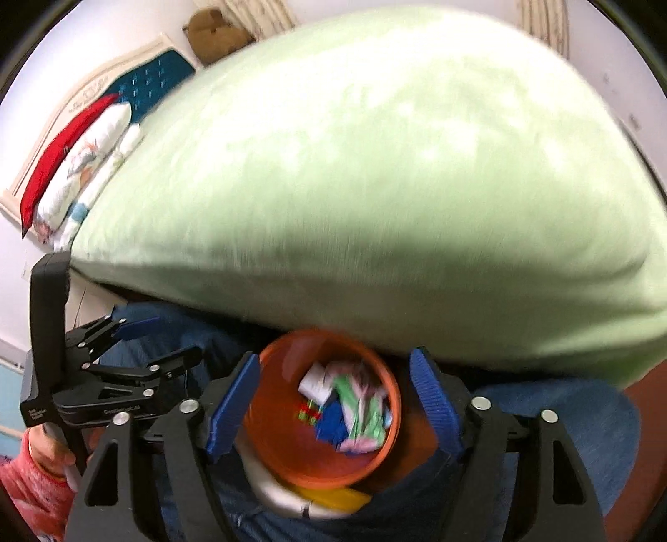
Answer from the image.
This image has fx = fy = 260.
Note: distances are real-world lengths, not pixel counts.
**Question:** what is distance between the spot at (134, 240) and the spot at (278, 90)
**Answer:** 12.2 inches

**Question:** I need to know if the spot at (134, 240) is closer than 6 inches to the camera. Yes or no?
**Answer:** no

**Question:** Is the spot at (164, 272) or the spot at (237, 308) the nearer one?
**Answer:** the spot at (164, 272)

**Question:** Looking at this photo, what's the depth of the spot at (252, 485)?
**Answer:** 10.7 inches

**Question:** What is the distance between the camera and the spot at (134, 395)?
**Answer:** 4.4 inches

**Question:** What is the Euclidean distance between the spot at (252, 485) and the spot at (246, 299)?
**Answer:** 10.7 inches

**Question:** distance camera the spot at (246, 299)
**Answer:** 12.5 inches

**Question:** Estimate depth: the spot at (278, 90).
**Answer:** 11.3 inches

